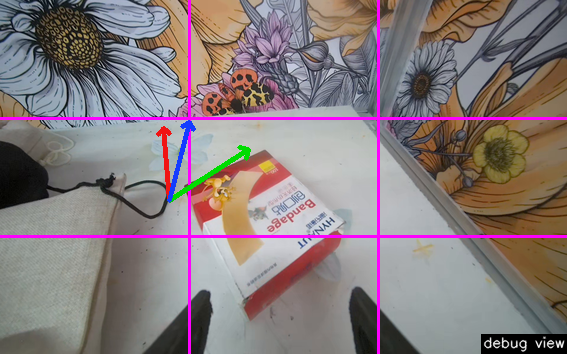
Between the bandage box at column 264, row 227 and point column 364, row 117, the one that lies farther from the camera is point column 364, row 117.
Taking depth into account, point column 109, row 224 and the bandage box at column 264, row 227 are five inches apart.
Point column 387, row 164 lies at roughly twelve inches from the camera.
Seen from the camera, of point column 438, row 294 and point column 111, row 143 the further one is point column 111, row 143.
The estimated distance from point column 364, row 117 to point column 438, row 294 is thirteen inches.
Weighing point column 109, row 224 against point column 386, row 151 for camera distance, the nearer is point column 109, row 224.
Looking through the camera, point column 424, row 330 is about six inches away.
